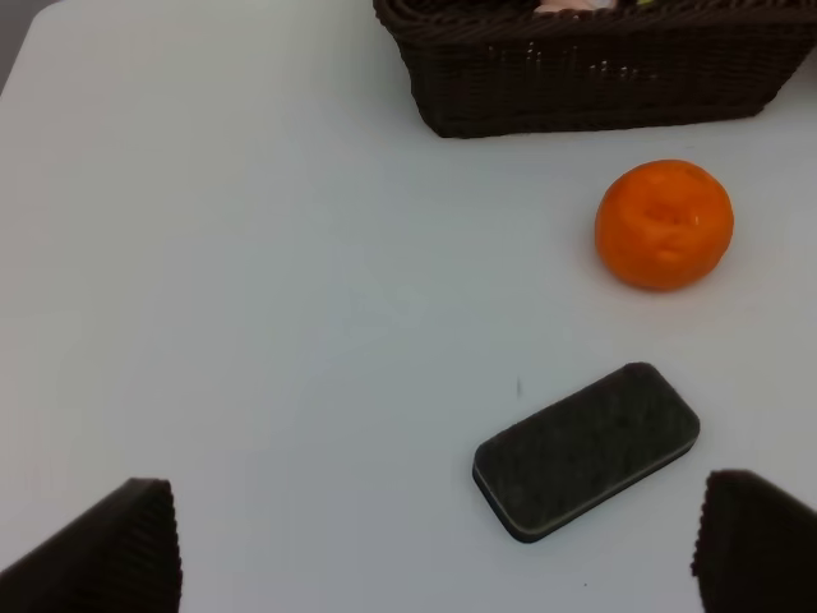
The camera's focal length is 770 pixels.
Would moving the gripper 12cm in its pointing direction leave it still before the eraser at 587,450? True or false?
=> True
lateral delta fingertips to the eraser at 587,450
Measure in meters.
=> 0.082m to the right or so.
